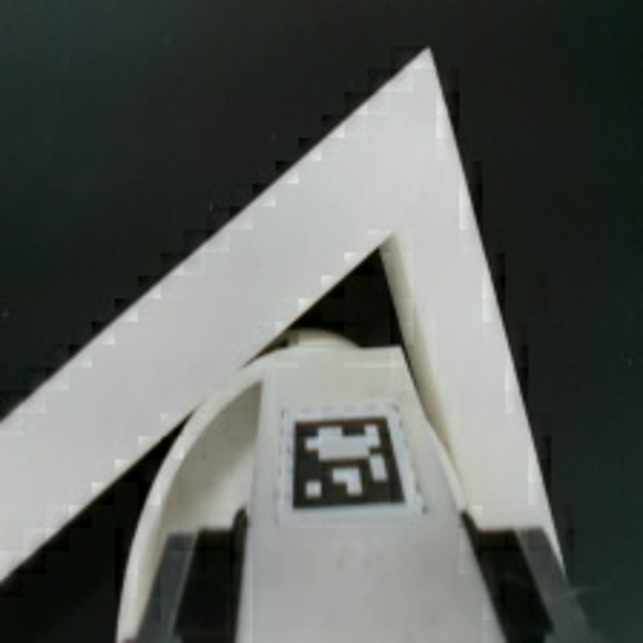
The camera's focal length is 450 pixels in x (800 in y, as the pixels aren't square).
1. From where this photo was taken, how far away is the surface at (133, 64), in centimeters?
13.8 cm
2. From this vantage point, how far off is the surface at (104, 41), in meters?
0.137 m
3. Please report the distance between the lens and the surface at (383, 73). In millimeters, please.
144 mm
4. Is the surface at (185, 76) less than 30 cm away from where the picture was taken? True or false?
True
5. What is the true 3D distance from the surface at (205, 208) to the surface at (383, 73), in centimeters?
6.1 cm
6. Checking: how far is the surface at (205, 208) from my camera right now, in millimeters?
142 mm
